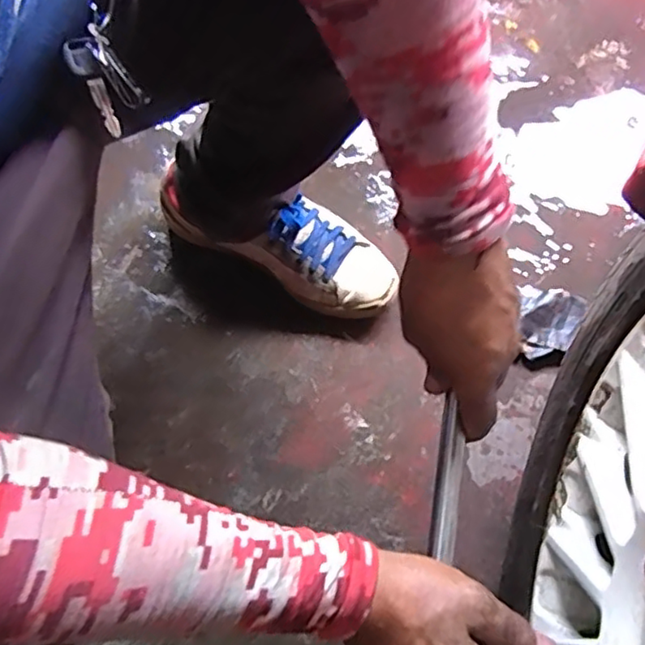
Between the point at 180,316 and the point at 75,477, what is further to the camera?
the point at 180,316

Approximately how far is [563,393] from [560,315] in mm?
186

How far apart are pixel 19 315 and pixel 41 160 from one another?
9.5 cm

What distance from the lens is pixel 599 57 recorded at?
2.899ft

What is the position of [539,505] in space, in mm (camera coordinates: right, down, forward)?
(190, 161, 536)

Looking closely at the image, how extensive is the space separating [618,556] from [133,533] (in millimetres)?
289

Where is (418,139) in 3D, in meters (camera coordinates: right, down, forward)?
(0.047, -0.089, 0.300)

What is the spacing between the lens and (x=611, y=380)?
1.510 ft

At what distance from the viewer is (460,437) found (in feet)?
1.34

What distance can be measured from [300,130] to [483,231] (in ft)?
0.70

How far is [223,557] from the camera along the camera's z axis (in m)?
0.30

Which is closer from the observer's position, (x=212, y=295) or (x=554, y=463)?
(x=554, y=463)

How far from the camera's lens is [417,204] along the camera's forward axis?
320 mm

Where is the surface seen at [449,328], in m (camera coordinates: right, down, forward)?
(0.073, 0.003, 0.353)

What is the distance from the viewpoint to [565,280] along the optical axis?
743 mm

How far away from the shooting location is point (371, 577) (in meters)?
0.33

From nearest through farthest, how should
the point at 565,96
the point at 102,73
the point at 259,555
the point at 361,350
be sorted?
the point at 259,555 → the point at 102,73 → the point at 361,350 → the point at 565,96

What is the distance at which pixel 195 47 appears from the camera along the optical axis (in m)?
0.47

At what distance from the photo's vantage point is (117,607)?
277mm

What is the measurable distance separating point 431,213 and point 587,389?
25.8cm

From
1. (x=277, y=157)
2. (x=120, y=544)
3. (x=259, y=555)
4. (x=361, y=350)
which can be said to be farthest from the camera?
(x=361, y=350)

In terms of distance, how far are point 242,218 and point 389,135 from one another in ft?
0.99

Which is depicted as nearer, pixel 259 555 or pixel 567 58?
pixel 259 555
